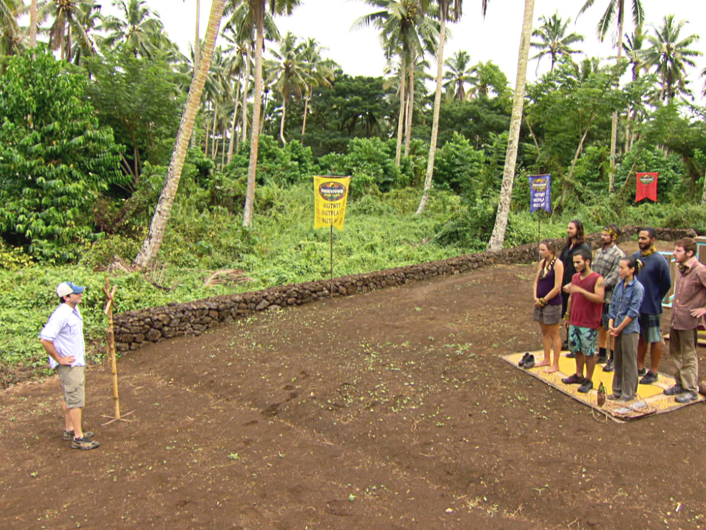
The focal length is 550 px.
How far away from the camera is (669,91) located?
121 ft

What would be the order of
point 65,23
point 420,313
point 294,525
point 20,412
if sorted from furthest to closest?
point 65,23 > point 420,313 > point 20,412 > point 294,525

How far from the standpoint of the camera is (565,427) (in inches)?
200

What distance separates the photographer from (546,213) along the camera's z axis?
23.4 meters

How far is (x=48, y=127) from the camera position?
14.2 m

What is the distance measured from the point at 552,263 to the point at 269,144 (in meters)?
25.7

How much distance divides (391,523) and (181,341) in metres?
6.18

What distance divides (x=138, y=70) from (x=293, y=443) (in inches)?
704

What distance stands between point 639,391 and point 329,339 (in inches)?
177

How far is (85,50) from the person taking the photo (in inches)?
1226

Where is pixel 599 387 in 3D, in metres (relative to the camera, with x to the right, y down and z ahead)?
(2.51, 1.24, 5.37)

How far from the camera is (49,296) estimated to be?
10585 millimetres

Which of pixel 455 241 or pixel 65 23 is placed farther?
pixel 65 23

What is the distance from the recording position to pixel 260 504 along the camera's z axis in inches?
164

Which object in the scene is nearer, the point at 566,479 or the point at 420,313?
the point at 566,479

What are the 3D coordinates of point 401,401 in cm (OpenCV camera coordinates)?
(54, 150, 600)

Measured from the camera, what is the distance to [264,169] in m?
28.2

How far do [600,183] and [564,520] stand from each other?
26861 millimetres

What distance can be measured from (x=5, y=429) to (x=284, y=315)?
4979 mm

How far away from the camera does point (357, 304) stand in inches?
432

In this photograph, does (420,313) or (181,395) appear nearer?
(181,395)

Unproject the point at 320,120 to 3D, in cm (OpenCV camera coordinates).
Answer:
(-275, -1260, 4790)

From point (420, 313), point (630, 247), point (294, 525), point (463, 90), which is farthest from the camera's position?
point (463, 90)
